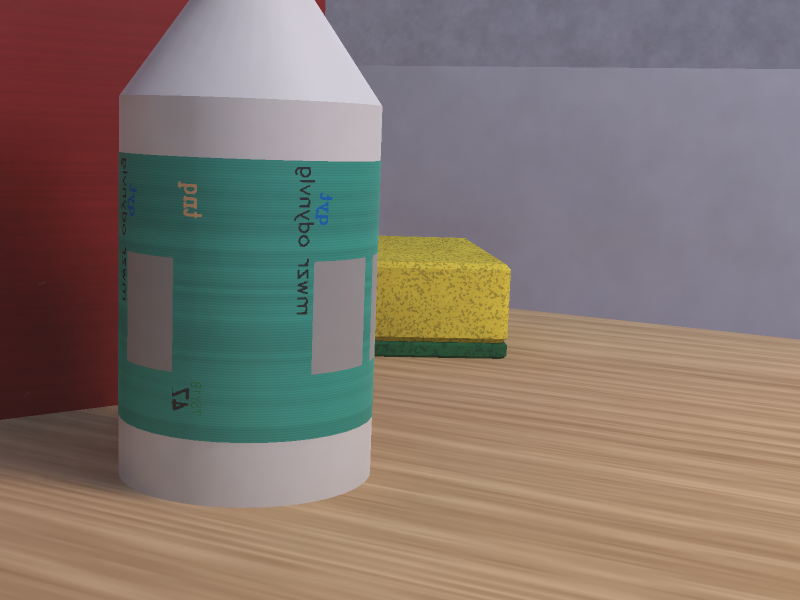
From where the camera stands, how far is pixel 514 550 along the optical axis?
0.241 m

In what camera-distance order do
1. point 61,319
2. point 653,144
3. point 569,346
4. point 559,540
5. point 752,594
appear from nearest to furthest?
point 752,594
point 559,540
point 61,319
point 569,346
point 653,144

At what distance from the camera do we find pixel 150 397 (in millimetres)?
264

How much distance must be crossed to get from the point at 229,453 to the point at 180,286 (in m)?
0.039

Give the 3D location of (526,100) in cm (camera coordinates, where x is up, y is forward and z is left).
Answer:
(14.1, 82.0, -8.9)

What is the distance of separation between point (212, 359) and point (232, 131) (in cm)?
5.0

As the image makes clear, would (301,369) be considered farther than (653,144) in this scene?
No

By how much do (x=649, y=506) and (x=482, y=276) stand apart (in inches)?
7.05

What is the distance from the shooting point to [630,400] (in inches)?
15.10

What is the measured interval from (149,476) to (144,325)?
0.115ft

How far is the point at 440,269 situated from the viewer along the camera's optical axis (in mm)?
438

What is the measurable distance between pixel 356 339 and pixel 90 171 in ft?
0.369

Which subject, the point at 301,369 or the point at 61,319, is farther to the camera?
the point at 61,319

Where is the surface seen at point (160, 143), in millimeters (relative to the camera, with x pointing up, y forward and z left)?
(34, 254, 52)

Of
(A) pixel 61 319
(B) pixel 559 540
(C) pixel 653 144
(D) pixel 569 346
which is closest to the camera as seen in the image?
(B) pixel 559 540

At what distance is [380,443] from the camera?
319 millimetres

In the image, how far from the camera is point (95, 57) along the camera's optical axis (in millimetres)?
332

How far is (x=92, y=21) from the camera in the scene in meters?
0.331

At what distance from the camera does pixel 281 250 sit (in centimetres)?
25.4

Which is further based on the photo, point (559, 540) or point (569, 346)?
point (569, 346)

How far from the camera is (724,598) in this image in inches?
8.63

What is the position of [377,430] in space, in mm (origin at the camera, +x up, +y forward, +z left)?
(-37, 333, 6)

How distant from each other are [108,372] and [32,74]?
0.294 ft
